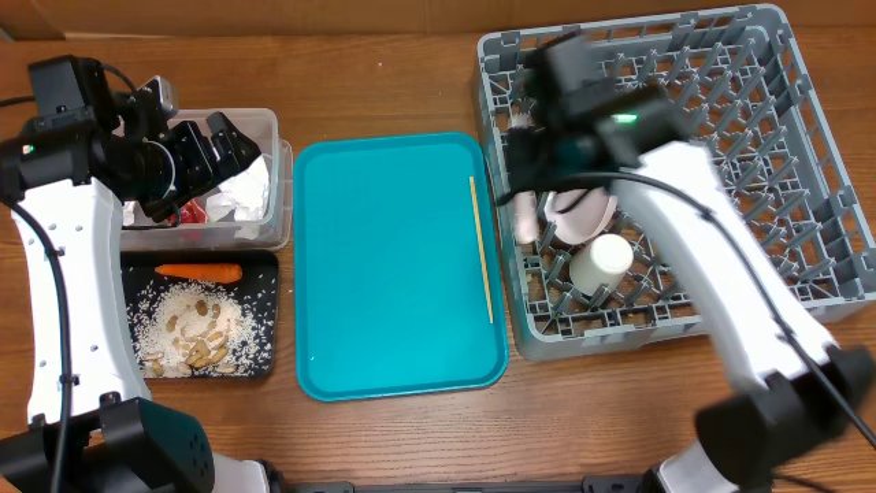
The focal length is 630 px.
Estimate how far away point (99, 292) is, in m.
0.437
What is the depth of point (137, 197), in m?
0.594
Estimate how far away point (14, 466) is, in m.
0.384
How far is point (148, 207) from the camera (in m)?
0.665
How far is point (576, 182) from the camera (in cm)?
67.2
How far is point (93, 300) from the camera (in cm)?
43.1
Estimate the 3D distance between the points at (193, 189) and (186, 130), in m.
0.060
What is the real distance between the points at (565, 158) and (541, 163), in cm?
10.5
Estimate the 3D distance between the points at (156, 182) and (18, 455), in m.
0.287
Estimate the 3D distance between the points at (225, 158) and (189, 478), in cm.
33.2
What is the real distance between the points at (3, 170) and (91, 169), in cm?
6.6
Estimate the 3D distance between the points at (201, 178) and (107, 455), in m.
0.289
